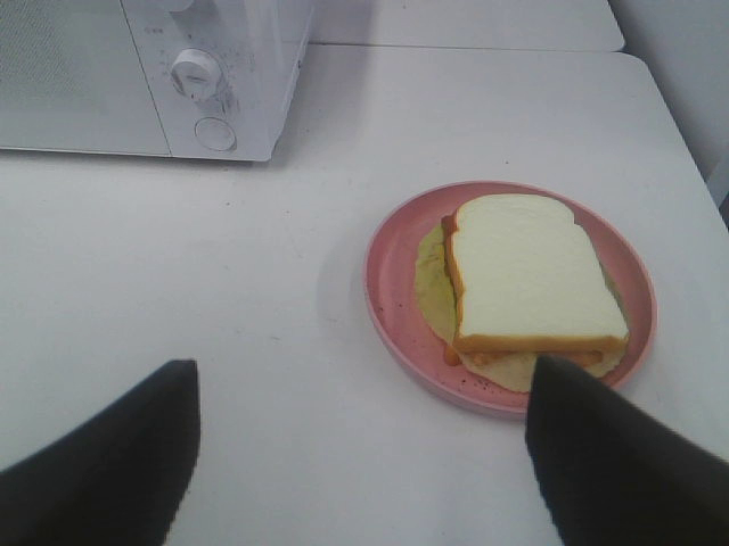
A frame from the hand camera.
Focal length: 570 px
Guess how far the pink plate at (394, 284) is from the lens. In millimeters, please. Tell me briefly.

Close to 441 mm.

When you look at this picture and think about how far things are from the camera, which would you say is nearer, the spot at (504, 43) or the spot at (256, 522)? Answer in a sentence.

The spot at (256, 522) sits closer.

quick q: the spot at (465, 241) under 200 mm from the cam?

no

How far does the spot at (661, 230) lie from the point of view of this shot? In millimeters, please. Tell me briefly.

492 mm from the camera.

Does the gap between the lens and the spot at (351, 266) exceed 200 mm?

yes

